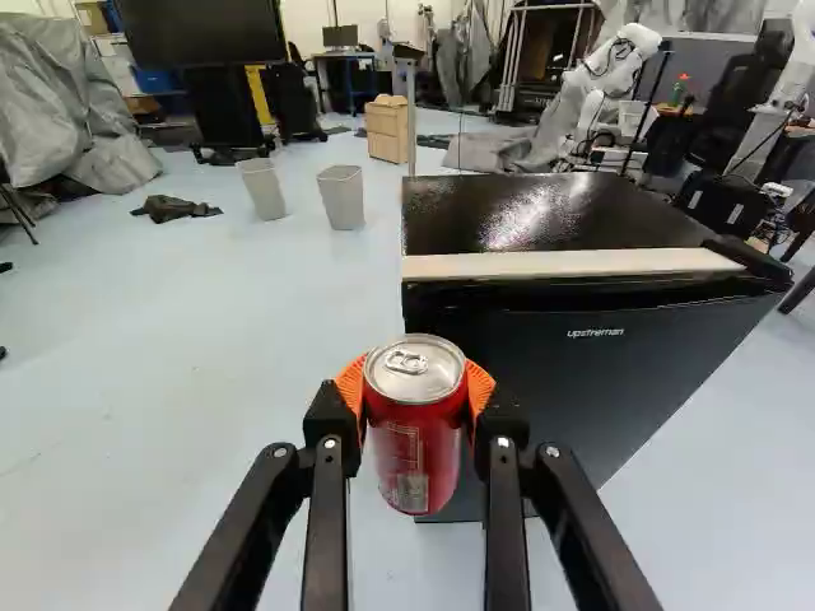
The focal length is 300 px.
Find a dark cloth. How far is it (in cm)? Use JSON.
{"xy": [176, 208], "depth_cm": 240.8}
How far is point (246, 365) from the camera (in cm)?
128.5
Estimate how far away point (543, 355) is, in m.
0.405
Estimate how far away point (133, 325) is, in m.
1.477
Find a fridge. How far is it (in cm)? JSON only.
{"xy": [613, 368], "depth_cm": 43.2}
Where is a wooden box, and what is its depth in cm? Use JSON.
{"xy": [387, 130], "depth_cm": 332.6}
